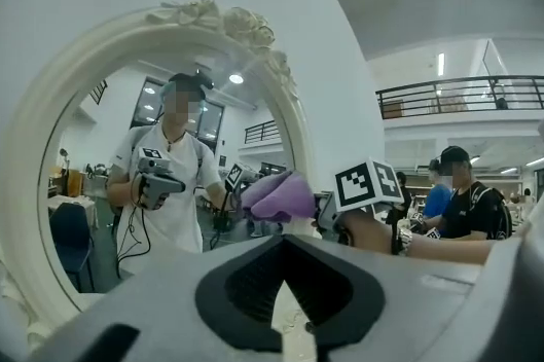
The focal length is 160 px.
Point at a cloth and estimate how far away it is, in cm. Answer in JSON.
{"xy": [280, 195], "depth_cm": 29.2}
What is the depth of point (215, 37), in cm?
20.2
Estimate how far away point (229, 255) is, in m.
0.078
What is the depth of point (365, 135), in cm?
83.2
